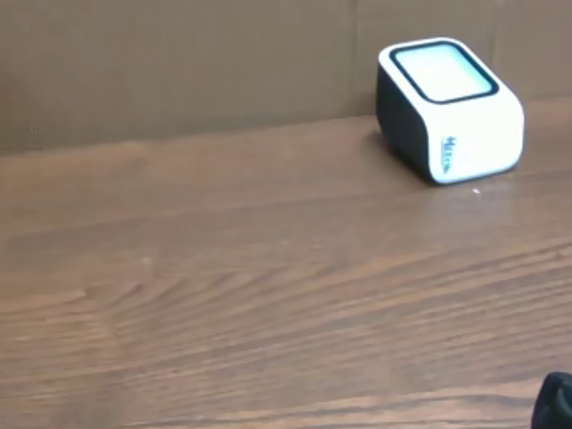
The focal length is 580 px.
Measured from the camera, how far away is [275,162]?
1.789ft

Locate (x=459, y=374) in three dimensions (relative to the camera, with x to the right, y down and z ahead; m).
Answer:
(0.092, 0.086, 0.324)

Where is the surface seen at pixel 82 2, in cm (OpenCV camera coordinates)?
(-19.7, -20.5, 53.2)

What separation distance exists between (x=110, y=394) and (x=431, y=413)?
0.559ft

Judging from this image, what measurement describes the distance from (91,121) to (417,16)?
35.1 centimetres

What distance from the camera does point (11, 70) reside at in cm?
55.3

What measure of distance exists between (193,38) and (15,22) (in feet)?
0.58

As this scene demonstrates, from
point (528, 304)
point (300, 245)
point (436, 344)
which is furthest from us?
point (300, 245)

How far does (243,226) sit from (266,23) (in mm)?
230

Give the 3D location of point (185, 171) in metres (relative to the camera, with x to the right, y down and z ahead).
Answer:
(-0.096, -0.041, 0.538)

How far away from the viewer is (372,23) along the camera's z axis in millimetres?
584

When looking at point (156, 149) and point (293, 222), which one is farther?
point (156, 149)

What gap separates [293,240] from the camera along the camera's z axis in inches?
17.12

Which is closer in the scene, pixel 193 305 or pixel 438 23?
pixel 193 305

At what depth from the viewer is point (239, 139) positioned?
1.944 feet

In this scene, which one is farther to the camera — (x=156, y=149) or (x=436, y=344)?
(x=156, y=149)

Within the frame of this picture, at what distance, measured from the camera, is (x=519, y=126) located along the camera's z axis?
1.607 feet

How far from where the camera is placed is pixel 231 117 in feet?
2.01

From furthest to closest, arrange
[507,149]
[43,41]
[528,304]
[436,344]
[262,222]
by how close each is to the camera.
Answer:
[43,41] > [507,149] > [262,222] > [528,304] > [436,344]

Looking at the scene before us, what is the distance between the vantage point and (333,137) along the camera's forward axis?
0.59 meters

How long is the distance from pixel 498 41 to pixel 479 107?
173 millimetres

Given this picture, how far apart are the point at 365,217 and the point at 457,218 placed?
0.07 meters

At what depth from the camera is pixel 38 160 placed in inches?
22.48
